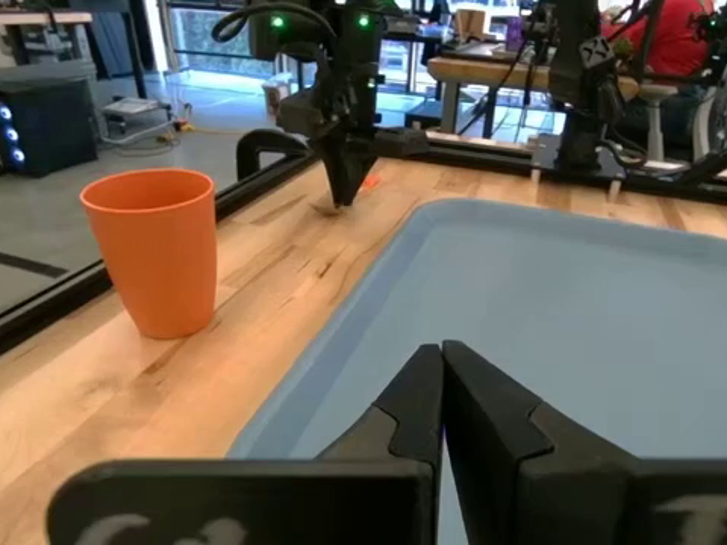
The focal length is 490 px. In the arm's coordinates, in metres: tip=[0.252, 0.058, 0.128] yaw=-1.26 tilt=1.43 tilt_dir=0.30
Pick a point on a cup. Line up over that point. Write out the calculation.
Cup: at (156, 249)
Where the gripper would land: below the picture
Offset right in the picture ≈ -0.154 m
Offset up in the picture ≈ 0.190 m
Picture right, in the arm's axes = (cos(yaw), sin(yaw)) = (cos(-1.26), sin(-1.26)) = (0.306, -0.952)
Picture up, in the arm's axes = (-sin(yaw), cos(yaw)) = (0.952, 0.306)
Move = offset right · picture right + offset up · picture up = -0.154 · (0.306, -0.952) + 0.190 · (0.952, 0.306) = (0.134, 0.205) m
Goal = tip + move = (0.252, 0.058) + (0.134, 0.205) = (0.386, 0.263) m
Distance to move = √(0.134² + 0.205²) = 0.245 m
Lined up before the move (within 0.02 m)? 0.245 ≥ 0.02, so no
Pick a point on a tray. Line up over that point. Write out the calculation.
Tray: at (617, 348)
Where the gripper would land: below the picture
Offset right in the picture ≈ 0.168 m
Offset up in the picture ≈ 0.211 m
Picture right, in the arm's axes = (cos(yaw), sin(yaw)) = (cos(-1.26), sin(-1.26)) = (0.306, -0.952)
Picture up, in the arm's axes = (-sin(yaw), cos(yaw)) = (0.952, 0.306)
Move = offset right · picture right + offset up · picture up = 0.168 · (0.306, -0.952) + 0.211 · (0.952, 0.306) = (0.252, -0.095) m
Goal = tip + move = (0.252, 0.058) + (0.252, -0.095) = (0.504, -0.037) m
Distance to move = √(0.252² + (-0.095)²) = 0.269 m
Lined up before the move (within 0.02 m)? 0.269 ≥ 0.02, so no
